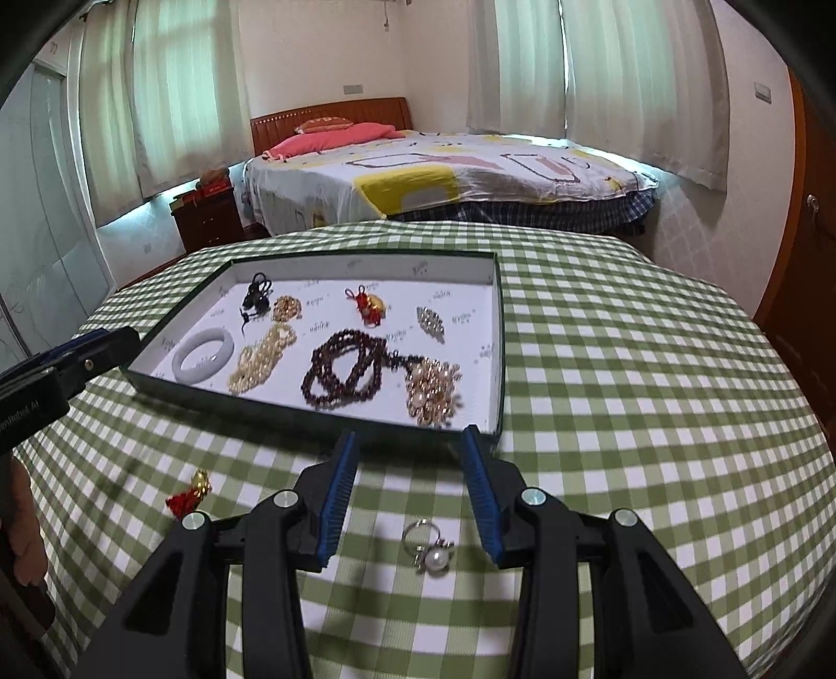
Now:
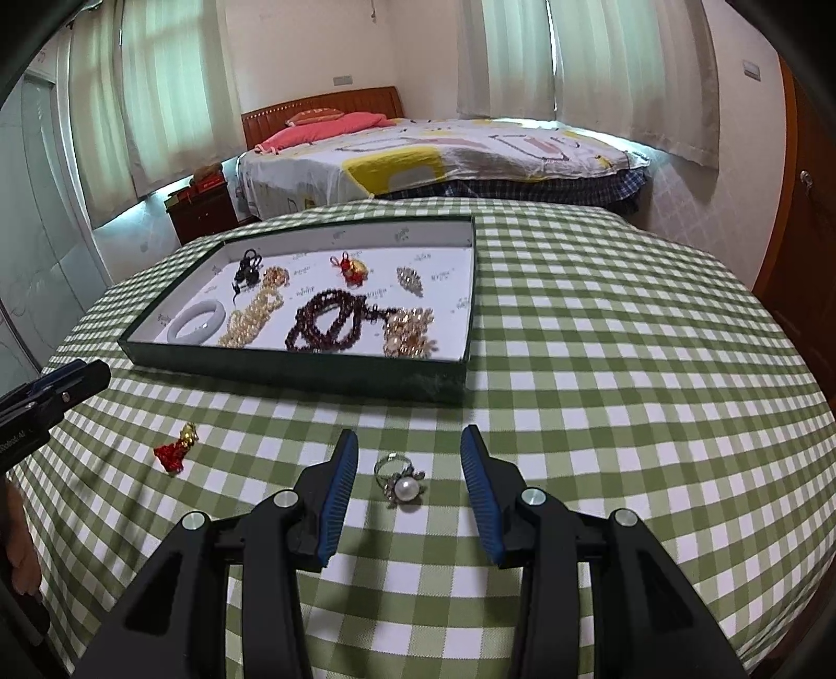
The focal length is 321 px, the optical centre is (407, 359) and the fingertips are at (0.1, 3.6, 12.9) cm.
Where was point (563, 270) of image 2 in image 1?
[583, 313]
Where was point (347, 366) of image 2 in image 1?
[374, 431]
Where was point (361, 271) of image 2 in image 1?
[379, 309]
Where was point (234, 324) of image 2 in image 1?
[245, 361]
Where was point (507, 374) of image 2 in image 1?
[531, 433]
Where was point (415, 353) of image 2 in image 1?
[441, 413]
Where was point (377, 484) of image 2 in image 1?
[405, 551]
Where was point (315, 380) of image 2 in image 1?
[337, 437]
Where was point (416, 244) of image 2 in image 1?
[434, 279]
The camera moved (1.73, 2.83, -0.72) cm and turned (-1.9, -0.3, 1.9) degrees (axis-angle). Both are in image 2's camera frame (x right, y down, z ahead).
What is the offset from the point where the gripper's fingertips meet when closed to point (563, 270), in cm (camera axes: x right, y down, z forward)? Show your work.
Same point in image 1: (583, 313)
Lens distortion: too large to triangulate
Depth ≈ 27.7 cm
Right of the camera ≈ 15.2 cm
Down from the camera ≈ -8.6 cm
From the fingertips = (right, down, depth) - fingertips = (15.2, -8.6, 27.7) - (0.1, 3.6, 12.9) = (15.1, -12.2, 14.8) cm
If I closed now, would that point be between the fingertips? no
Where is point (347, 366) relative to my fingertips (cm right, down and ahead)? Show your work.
Same point in image 1: (374, 431)
Lens distortion: small
With the camera's turn undone = (374, 431) rotated by (1.9, 0.3, -1.9) degrees = (378, 421)
Parallax in y = 421 - 366 = 55 px
Pixels from centre = 421 - 359 = 62 px
Depth = (focal length × move down - pixels from centre × move ahead) / parallax = (321 × 2.83 - 62 × (-0.72)) / 55 = (908.43 - (-44.64)) / 55 = 953.07 / 55 = 17.3 cm
Right of the camera = (x - centre x) × depth / focal length = (347 - 407) × 17.3 / 321 = -3.2 cm
Down from the camera = (y - centre y) × depth / focal length = (366 - 359) × 17.3 / 321 = 0.4 cm
From the fingertips = (right, down, depth) - fingertips = (-3.2, 0.4, 17.3) - (0.1, 3.6, 12.9) = (-3.3, -3.2, 4.4) cm
If I closed now, would that point be between the fingertips? no
